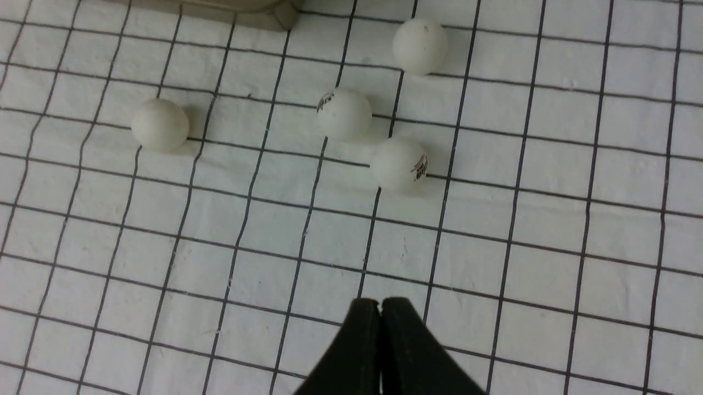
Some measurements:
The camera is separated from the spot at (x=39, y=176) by 0.406 metres.
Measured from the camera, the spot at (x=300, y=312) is 0.358 metres away.
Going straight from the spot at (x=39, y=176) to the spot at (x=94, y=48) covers 0.117 metres.
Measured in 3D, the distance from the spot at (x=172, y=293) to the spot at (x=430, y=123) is 0.231 metres.
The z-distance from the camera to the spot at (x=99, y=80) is 0.416 metres.
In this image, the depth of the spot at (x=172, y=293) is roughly 0.373 metres.
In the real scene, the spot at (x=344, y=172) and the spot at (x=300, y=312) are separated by 0.108 metres, point to point.
